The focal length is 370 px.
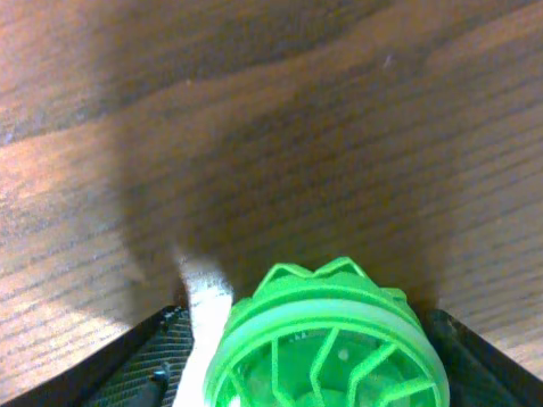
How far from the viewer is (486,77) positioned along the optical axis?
75mm

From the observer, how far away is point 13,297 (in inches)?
4.02

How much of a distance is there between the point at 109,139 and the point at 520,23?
9.3 cm

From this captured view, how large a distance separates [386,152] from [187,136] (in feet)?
0.149

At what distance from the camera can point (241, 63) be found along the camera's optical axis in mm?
80

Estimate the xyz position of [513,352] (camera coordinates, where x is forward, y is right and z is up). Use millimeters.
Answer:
(94, 65, -40)

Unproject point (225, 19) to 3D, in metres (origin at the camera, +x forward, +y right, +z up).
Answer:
(0.077, -0.009, 0.038)

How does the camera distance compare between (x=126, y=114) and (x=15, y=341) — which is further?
(x=15, y=341)

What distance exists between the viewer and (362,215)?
0.087 metres

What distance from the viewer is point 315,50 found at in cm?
7.7

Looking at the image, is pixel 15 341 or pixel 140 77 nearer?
pixel 140 77

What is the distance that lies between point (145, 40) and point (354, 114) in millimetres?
47

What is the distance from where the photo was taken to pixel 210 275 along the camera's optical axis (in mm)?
95

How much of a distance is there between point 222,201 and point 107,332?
50mm

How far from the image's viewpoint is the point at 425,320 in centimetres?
9.2

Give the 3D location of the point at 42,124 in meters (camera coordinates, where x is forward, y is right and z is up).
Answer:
(0.088, -0.052, 0.018)

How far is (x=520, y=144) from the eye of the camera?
0.078m

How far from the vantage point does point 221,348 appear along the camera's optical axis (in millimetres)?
79

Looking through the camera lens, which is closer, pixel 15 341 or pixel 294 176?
pixel 294 176

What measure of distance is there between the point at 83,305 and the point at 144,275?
19 mm
